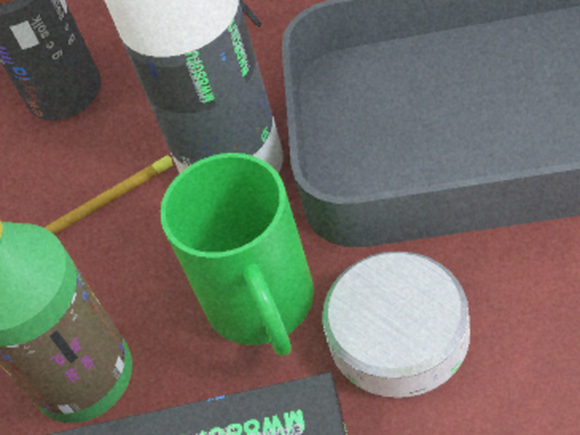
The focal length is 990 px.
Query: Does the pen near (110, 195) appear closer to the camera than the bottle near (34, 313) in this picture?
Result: no
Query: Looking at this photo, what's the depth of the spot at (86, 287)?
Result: about 22.3 in
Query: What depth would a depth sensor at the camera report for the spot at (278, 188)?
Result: about 22.6 in
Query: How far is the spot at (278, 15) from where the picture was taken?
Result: about 31.3 in
